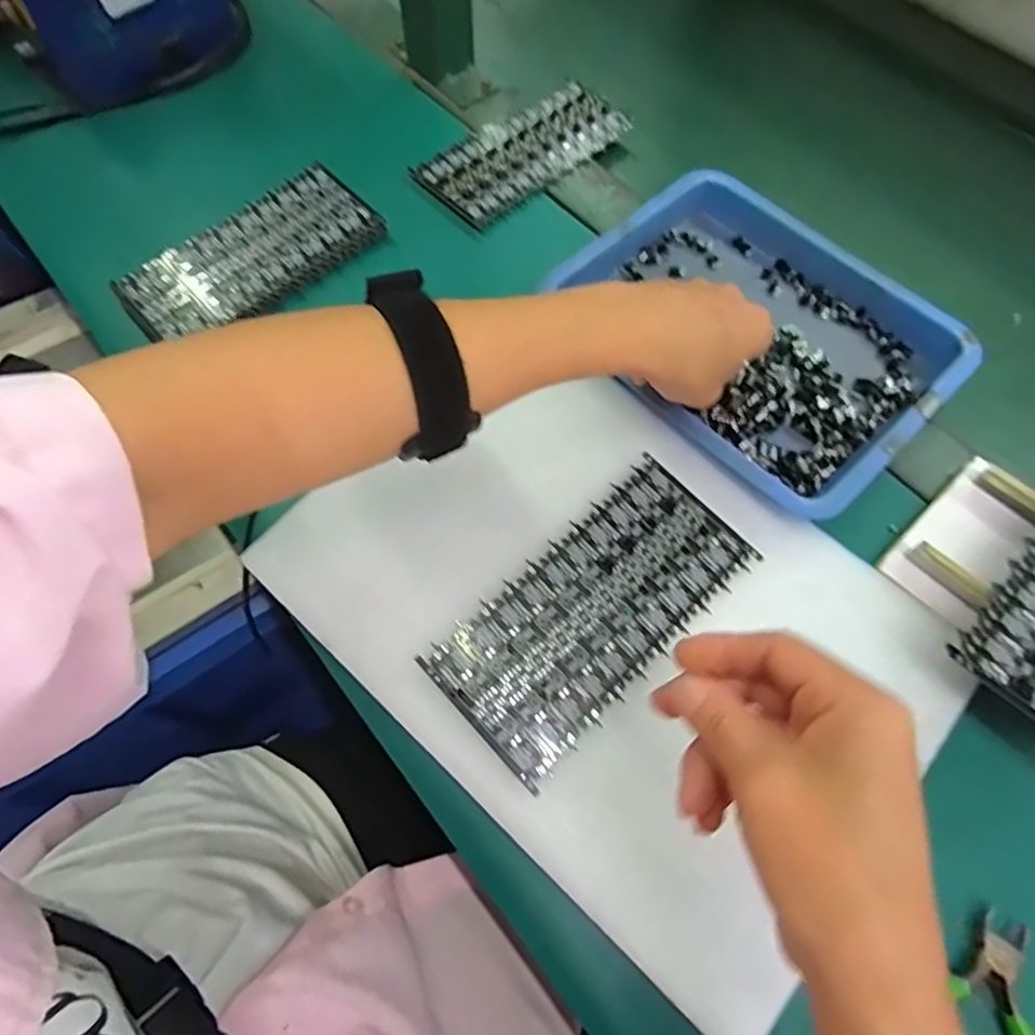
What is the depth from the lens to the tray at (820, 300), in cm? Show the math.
Opposite edges: (597, 238), (888, 464)
Real span parallel to the image plane ≈ 22.4 cm
Span in pixels = √((888 - 597)² + (464 - 238)²) = 368 px
Focal length ≈ 640 px
Depth = focal length × real span / span in pixels = 640 × 22.4 / 368 = 39.0 cm
